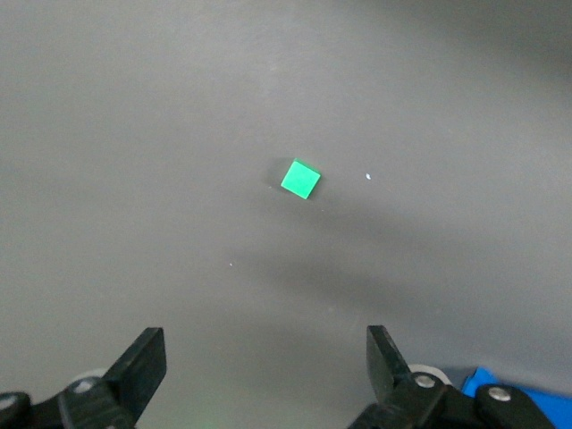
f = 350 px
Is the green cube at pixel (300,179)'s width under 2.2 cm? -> No.
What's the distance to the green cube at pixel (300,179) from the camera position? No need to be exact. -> 44 cm or so.
